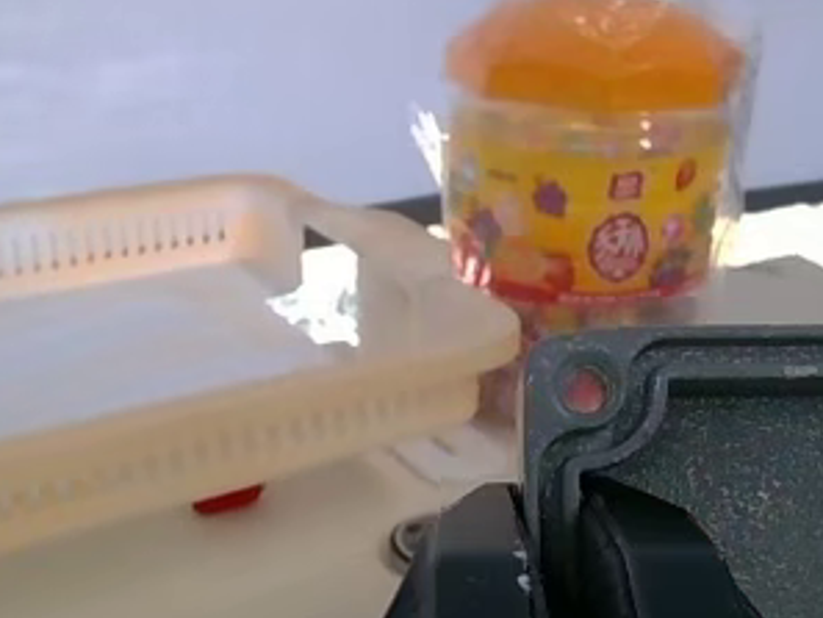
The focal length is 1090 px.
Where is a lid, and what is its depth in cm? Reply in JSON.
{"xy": [586, 48], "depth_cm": 51.1}
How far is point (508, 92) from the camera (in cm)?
52.0
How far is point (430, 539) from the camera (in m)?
0.082
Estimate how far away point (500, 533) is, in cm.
8.2
